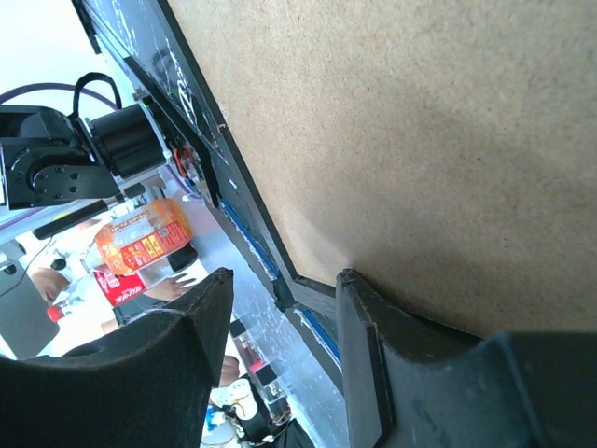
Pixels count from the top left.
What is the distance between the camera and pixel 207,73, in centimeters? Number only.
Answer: 18.4
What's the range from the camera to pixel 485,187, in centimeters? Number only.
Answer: 7.4
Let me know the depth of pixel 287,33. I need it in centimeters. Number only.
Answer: 10.8
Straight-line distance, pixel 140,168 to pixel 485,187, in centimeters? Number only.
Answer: 35.6
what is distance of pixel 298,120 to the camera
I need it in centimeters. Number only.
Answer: 12.7
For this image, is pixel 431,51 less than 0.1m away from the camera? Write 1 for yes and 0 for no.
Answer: 1
